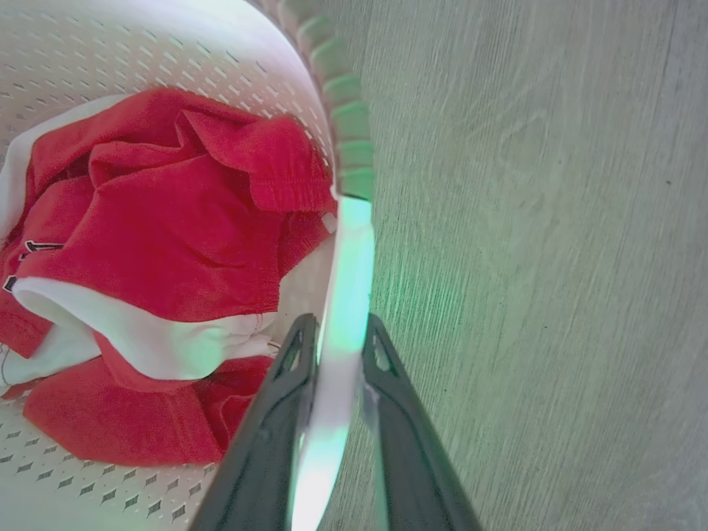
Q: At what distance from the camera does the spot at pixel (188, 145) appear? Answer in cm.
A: It's roughly 17.9 centimetres from the lens.
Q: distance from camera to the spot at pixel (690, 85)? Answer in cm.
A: Depth: 21.8 centimetres.
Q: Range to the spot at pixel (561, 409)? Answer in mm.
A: The spot at pixel (561, 409) sits about 244 millimetres away.
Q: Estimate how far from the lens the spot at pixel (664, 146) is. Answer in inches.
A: It's about 8.8 inches away.
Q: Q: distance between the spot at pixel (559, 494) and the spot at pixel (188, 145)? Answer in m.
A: Just about 0.317 metres.
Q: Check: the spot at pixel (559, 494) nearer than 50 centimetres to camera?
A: Yep.
